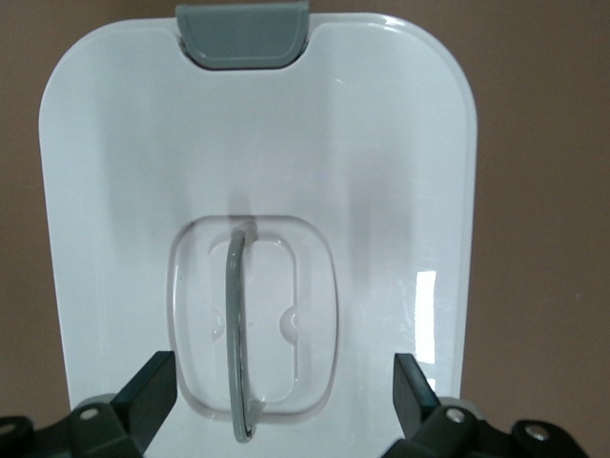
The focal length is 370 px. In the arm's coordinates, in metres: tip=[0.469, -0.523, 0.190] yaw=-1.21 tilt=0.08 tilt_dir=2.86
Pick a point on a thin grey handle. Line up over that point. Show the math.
Thin grey handle: pixel (246, 409)
Going straight down, the gripper lands at: (294, 329)
Error right in the image ≈ -0.026 m
Error up in the image ≈ -0.040 m
Image right, in the arm's axes = (cos(yaw), sin(yaw)) = (cos(-1.21), sin(-1.21)) = (0.353, -0.936)
Image up, in the arm's axes = (-sin(yaw), cos(yaw)) = (0.936, 0.353)
Move = error right × image right + error up × image up = -0.026 × (0.353, -0.936) + (-0.040) × (0.936, 0.353) = (-0.047, 0.010) m
Target = tip + move = (0.469, -0.523) + (-0.047, 0.010) = (0.422, -0.513) m
Length of the move = √((-0.047)² + 0.010²) = 0.048 m
Lined up before the move (within 0.02 m)? 0.048 ≥ 0.02, so no
